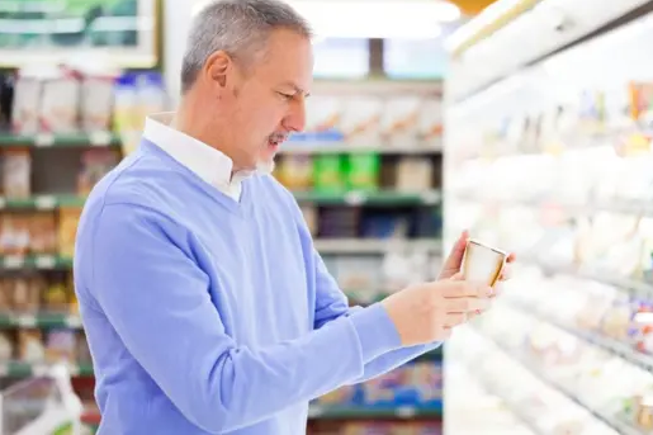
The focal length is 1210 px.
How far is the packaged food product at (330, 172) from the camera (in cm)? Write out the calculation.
Endpoints: (329, 153), (329, 190)
Physical span ≈ 20.8 cm
Span in pixels = 190 - 153 = 37 px
Depth = focal length × physical span / span in pixels = 1210 × 20.8 / 37 = 680.2 cm
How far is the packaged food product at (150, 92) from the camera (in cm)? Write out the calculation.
Endpoints: (146, 71), (154, 113)
Physical span ≈ 23.4 cm
Span in pixels = √((154 - 146)² + (113 - 71)²) = 43 px
Depth = focal length × physical span / span in pixels = 1210 × 23.4 / 43 = 658.5 cm
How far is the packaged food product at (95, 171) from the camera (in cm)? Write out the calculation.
Endpoints: (118, 151), (78, 193)
Physical span ≈ 32.7 cm
Span in pixels = √((118 - 78)² + (193 - 151)²) = 58 px
Depth = focal length × physical span / span in pixels = 1210 × 32.7 / 58 = 682.2 cm
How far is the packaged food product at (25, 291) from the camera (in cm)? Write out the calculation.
Endpoints: (27, 276), (27, 311)
Physical span ≈ 19.5 cm
Span in pixels = 311 - 276 = 35 px
Depth = focal length × physical span / span in pixels = 1210 × 19.5 / 35 = 674.1 cm
